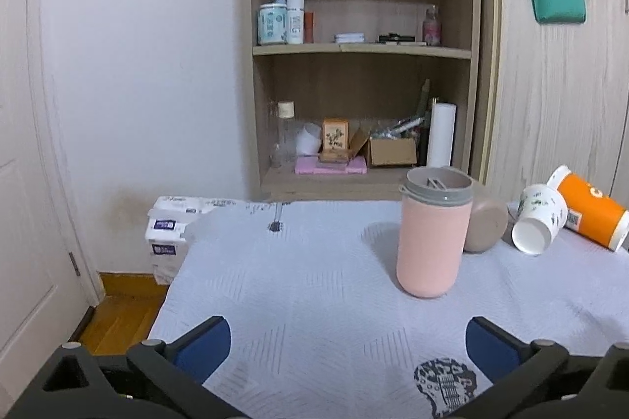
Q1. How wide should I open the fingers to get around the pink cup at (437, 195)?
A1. approximately 2.3 inches

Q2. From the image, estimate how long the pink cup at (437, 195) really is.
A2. approximately 4.8 inches

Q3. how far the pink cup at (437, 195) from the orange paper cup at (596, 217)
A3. approximately 12.0 inches

